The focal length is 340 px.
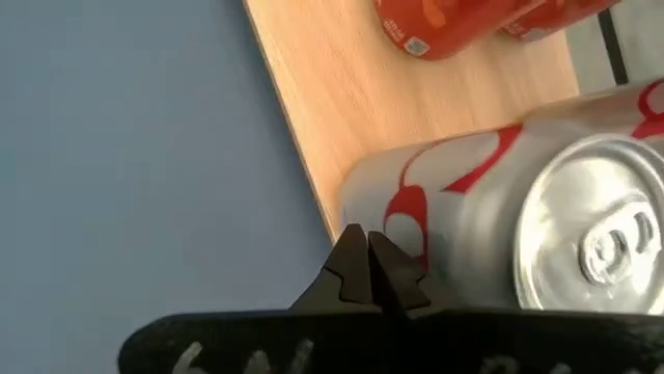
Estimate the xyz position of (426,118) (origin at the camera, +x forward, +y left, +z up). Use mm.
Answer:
(193, -52, 40)

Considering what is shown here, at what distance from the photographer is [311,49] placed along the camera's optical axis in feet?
0.578

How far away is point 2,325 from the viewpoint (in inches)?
6.91

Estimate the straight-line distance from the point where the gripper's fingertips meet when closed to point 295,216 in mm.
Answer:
109

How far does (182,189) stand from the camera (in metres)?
0.197

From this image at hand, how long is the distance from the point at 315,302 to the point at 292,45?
0.487ft

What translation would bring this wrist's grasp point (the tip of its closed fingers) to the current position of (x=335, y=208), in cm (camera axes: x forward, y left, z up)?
(7.2, 1.1, 0.8)

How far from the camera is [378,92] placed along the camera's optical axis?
0.185 m

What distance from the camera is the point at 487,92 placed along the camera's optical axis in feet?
0.666

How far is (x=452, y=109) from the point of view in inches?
7.77

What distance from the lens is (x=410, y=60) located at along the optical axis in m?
0.190

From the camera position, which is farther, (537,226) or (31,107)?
(31,107)

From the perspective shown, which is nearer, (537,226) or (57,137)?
(537,226)

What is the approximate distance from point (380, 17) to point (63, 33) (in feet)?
0.575

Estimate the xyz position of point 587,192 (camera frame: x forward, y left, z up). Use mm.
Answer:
(100, -76, -1)

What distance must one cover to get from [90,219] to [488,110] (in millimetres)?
239

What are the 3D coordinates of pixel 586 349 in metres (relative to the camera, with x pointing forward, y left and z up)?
(0.038, -0.029, -0.018)

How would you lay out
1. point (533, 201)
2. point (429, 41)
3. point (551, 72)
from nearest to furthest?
point (533, 201) < point (429, 41) < point (551, 72)

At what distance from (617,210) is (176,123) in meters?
0.209

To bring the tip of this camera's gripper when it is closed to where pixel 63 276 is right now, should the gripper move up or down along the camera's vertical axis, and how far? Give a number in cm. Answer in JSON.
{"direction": "down", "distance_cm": 3.0}

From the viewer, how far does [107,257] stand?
187mm

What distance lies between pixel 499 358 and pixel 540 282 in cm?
7.3

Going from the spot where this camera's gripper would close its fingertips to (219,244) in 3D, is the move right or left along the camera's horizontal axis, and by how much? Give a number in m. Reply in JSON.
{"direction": "left", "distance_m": 0.080}

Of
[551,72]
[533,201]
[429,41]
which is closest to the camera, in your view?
[533,201]

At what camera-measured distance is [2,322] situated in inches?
6.91

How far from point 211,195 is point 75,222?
7.3 cm

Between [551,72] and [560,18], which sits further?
[551,72]
